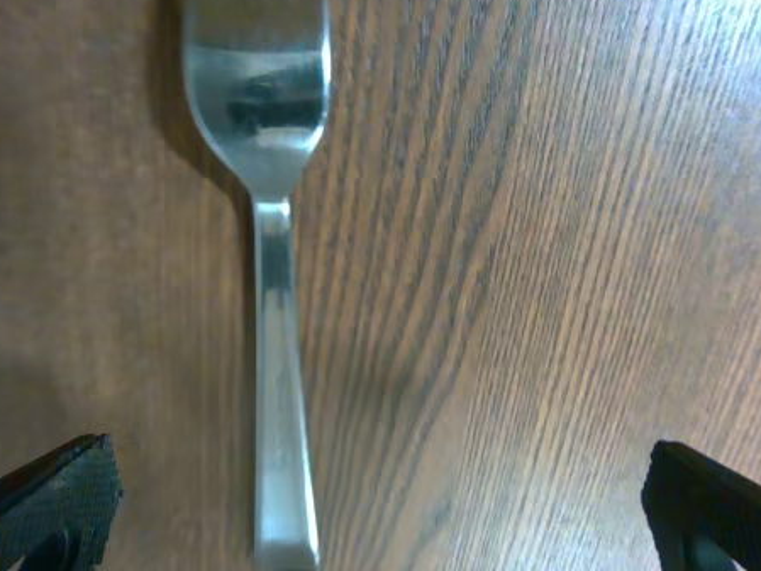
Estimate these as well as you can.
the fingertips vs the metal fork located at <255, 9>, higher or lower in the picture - Lower.
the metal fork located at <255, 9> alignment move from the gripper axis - Left: 23 millimeters and up: 72 millimeters.
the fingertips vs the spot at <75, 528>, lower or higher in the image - Higher.
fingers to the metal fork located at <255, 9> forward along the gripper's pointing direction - 40 millimeters.
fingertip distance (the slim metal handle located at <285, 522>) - 82 millimeters.
